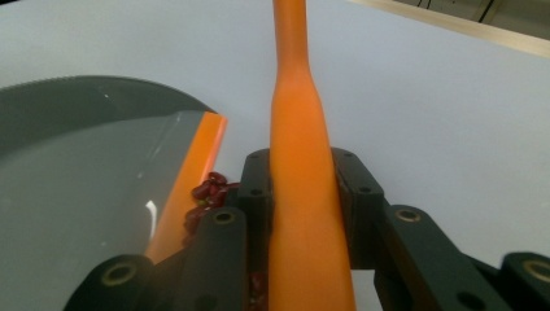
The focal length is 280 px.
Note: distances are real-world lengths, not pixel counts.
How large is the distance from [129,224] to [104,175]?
0.139 feet

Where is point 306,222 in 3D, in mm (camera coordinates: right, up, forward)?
(9, -19, 80)

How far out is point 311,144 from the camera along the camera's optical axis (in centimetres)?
10.1

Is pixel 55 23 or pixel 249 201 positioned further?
pixel 55 23

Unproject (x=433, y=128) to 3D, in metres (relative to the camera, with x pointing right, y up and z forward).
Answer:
(0.118, 0.019, 0.207)

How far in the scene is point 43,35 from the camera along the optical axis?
0.953ft

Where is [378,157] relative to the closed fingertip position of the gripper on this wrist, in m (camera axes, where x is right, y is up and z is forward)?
(0.060, 0.005, 0.075)

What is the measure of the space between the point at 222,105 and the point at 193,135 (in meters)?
0.037

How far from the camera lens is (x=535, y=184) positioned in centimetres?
17.5

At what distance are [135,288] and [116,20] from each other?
35.3 centimetres

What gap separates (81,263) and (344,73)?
0.233 meters

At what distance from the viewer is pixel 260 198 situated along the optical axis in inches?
3.05

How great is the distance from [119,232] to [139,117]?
0.092m

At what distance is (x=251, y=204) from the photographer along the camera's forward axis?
0.255 ft

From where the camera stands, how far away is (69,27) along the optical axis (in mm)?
304

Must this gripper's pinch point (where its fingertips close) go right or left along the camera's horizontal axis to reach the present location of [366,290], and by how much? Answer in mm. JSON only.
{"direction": "right", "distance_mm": 29}

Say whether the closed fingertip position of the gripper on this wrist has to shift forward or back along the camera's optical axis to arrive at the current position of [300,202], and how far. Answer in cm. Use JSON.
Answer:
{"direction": "back", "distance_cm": 2.8}

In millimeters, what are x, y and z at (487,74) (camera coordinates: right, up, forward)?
(194, 73, 255)

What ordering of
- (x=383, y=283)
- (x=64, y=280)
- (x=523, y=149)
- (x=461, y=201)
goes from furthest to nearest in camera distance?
1. (x=523, y=149)
2. (x=461, y=201)
3. (x=64, y=280)
4. (x=383, y=283)

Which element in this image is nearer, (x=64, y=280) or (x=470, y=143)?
(x=64, y=280)

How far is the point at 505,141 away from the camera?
19.9 centimetres

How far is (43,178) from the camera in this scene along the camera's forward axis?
0.173 meters

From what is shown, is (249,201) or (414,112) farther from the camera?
(414,112)

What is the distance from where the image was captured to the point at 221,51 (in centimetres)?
27.5

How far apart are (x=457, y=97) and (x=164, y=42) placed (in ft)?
0.912

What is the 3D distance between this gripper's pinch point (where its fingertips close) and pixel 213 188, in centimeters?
6.7

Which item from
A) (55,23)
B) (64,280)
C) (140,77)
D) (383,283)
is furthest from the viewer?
(55,23)
